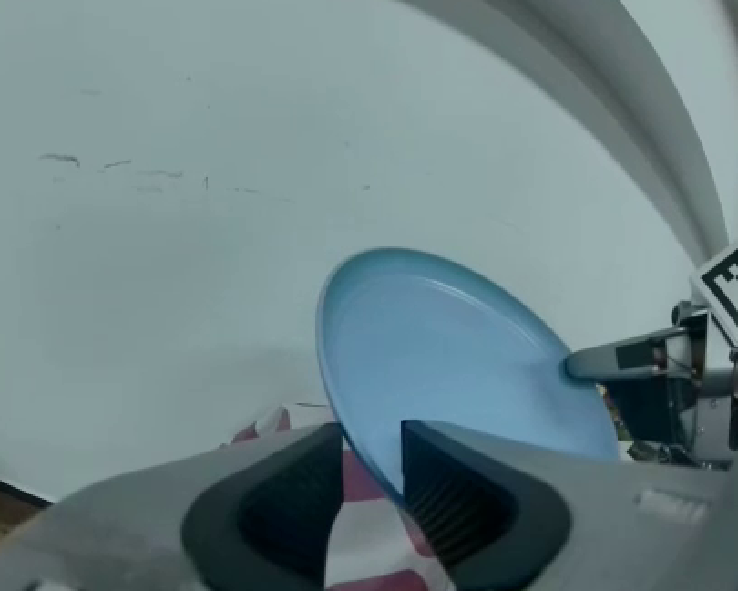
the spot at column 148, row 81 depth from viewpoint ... 24 cm
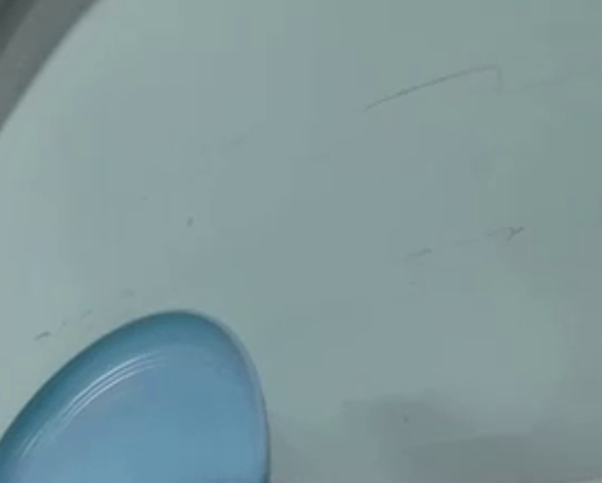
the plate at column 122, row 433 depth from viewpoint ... 13 cm
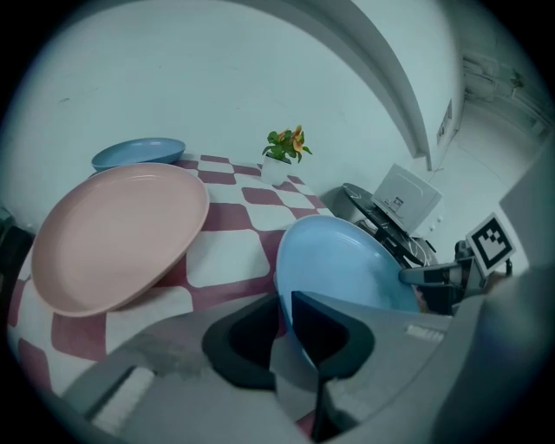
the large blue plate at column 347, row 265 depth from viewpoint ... 20 cm
